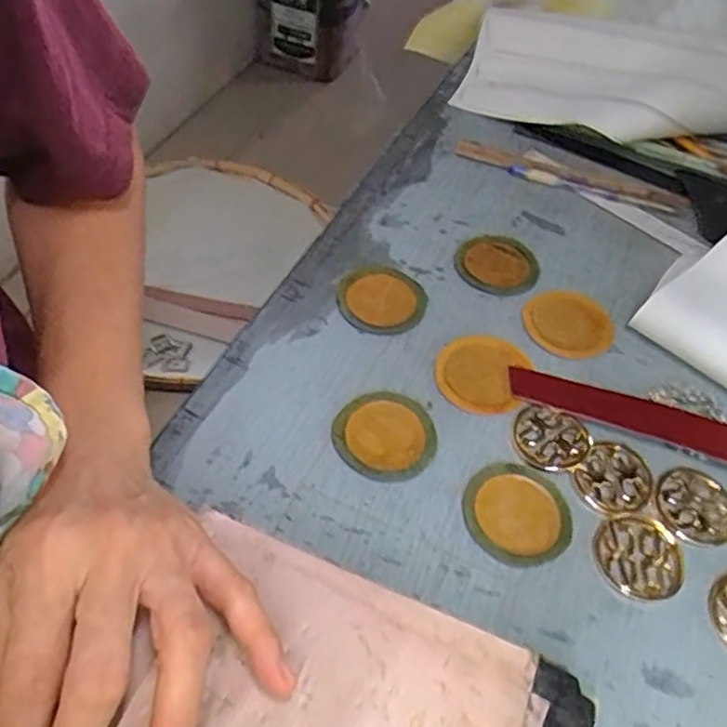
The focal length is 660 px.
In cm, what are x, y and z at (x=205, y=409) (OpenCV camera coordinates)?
(-9.3, 2.7, 39.1)

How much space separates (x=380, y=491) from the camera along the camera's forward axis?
1.194 feet

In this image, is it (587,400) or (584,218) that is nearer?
(587,400)

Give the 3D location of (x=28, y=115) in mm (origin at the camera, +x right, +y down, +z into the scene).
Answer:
(-152, -112, 301)

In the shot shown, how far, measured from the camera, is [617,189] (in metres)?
0.54

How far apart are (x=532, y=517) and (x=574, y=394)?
89mm

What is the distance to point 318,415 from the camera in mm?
393

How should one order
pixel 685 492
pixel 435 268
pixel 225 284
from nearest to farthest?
pixel 685 492 → pixel 435 268 → pixel 225 284

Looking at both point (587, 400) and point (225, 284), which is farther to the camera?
point (225, 284)

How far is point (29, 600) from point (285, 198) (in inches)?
26.43

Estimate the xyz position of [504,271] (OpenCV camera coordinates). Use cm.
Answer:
(10.1, -6.5, 47.4)

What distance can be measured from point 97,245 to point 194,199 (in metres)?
0.53

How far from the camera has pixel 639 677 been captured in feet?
1.04

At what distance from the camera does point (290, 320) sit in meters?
0.43

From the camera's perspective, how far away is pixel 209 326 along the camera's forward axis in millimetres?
707

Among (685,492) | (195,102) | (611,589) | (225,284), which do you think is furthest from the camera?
(195,102)

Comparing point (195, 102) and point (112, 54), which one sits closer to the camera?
point (112, 54)

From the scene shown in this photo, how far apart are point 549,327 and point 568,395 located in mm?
58

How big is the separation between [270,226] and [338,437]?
0.50 meters

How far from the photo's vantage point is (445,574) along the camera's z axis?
33.9 centimetres

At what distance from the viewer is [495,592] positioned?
1.098 ft

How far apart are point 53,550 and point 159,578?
39 millimetres

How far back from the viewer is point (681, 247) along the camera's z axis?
1.663 feet
